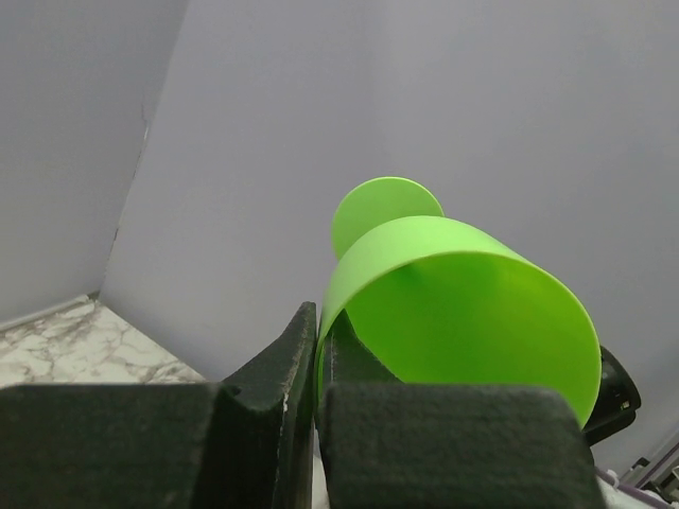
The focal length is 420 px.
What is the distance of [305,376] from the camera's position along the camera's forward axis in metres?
0.091

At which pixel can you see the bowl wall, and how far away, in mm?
(467,308), 177 mm

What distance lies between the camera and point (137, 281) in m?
0.878

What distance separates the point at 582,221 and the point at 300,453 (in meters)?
0.628

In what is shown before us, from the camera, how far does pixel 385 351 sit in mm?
176

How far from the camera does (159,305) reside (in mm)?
874

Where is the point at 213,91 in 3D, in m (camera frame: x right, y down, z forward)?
(-0.227, -0.294, 0.724)

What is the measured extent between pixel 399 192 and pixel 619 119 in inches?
18.37

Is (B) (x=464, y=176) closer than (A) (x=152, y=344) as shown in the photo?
Yes

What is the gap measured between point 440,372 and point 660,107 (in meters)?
0.575

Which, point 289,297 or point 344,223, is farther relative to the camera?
point 289,297

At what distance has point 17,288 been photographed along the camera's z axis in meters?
0.712

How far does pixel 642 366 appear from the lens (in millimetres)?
617

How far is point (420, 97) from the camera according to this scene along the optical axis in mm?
620

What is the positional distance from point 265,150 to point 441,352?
61.6 centimetres

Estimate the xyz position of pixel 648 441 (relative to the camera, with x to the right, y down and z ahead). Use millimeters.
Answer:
(476, 283, 640)

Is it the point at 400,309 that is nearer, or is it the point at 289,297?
the point at 400,309

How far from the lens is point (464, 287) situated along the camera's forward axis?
179 mm
